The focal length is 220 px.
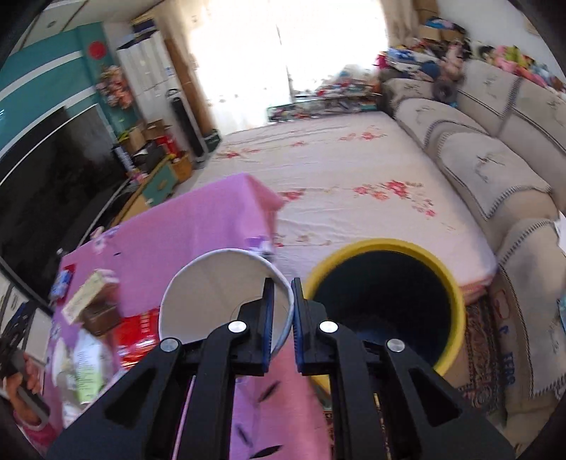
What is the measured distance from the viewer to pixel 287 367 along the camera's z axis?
0.18 metres

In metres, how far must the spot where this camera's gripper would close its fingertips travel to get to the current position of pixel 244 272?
0.03

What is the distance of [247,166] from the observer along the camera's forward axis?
5.139ft

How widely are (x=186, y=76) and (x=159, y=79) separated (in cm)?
38.3

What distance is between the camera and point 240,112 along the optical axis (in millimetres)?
2358

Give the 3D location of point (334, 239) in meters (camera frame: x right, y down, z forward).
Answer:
(0.229, 0.031, 0.915)

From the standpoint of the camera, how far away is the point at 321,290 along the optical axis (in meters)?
0.30

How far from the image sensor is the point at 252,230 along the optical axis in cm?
30.8

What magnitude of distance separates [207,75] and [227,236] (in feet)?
8.67

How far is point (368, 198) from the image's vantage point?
1038mm

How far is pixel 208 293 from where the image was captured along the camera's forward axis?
134 mm

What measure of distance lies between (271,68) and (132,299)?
8.622 feet

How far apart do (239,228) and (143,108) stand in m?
2.42

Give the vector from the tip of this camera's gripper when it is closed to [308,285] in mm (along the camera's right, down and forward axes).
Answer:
(36, 36, 155)

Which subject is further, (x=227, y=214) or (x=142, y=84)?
(x=142, y=84)

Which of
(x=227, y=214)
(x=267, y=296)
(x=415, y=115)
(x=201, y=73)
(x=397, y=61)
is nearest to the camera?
(x=267, y=296)

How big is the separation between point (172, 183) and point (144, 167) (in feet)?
1.15

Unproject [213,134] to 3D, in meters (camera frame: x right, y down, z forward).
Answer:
(-0.819, -1.176, 2.363)

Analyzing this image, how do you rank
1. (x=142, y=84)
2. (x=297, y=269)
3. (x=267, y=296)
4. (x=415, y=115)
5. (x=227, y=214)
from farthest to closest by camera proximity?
(x=142, y=84) > (x=415, y=115) > (x=297, y=269) > (x=227, y=214) > (x=267, y=296)

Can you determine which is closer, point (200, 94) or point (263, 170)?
point (263, 170)

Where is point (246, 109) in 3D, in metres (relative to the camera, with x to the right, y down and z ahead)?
(-0.420, -1.490, 2.336)

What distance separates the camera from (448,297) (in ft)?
0.73

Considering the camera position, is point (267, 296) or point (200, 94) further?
point (200, 94)

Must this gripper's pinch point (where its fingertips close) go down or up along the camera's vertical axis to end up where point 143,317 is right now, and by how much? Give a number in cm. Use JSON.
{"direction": "down", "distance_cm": 7.1}

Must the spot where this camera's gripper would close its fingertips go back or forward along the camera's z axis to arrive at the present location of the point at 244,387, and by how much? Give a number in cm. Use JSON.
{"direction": "forward", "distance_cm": 4.3}

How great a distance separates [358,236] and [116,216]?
5.249 feet

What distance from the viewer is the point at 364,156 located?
1.31m
